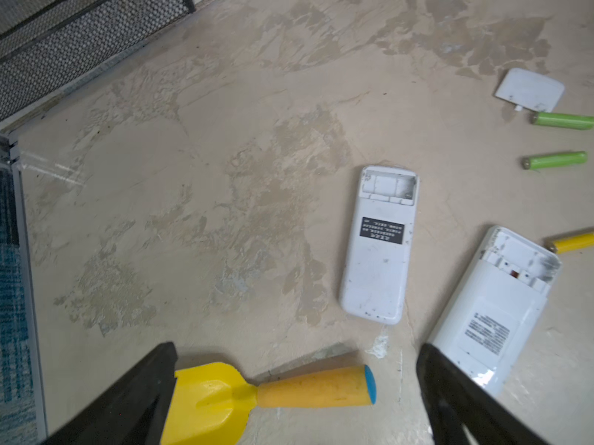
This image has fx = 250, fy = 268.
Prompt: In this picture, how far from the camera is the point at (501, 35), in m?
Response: 0.26m

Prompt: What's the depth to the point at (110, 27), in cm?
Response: 23cm

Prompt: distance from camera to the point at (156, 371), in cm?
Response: 8cm

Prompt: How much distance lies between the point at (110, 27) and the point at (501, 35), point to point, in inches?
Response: 15in

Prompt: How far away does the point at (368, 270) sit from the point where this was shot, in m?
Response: 0.22m

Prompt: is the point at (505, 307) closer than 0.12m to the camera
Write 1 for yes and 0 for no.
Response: 0

